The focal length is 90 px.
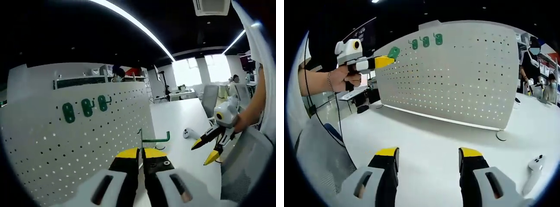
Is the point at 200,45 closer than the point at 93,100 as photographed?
No

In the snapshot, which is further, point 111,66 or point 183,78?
point 183,78

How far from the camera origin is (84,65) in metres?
2.458

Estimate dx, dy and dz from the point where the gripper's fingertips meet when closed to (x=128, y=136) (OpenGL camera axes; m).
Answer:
(-0.037, -0.060, -0.191)

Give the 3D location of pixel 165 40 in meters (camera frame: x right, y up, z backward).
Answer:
(1.092, 2.653, -2.948)

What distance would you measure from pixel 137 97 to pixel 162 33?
10.970 ft

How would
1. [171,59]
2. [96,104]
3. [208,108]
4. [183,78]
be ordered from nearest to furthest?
1. [96,104]
2. [208,108]
3. [171,59]
4. [183,78]

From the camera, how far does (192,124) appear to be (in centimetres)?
64.2

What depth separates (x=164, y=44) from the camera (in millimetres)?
3256

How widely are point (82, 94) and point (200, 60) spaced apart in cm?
628.9

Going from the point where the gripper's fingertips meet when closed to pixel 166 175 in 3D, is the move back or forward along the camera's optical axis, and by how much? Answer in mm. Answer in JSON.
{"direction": "back", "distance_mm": 76}

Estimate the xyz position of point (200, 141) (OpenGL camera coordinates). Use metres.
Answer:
(0.200, -0.119, -0.233)

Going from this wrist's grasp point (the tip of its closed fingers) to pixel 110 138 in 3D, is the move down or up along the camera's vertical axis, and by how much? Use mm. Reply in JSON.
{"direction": "down", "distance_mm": 47}

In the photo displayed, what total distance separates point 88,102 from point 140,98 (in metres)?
0.241

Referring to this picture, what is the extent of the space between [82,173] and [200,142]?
359mm

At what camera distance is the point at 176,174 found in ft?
0.156

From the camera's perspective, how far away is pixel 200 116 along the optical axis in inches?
29.03

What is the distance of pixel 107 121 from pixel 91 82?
3010 millimetres

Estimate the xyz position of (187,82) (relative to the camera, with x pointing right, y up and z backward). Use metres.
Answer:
(2.986, 1.373, -4.933)

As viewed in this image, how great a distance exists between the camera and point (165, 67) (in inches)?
211.26

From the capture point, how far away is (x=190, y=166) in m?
0.265

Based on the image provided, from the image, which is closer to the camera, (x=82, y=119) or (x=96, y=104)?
(x=82, y=119)

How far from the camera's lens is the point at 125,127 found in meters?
0.310

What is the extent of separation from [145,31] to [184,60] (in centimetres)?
411.7

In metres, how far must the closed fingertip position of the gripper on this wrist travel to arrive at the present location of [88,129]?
0.142

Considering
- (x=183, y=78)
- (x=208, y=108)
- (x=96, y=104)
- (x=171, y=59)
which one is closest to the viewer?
(x=96, y=104)

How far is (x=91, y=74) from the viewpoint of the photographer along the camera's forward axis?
232.0cm
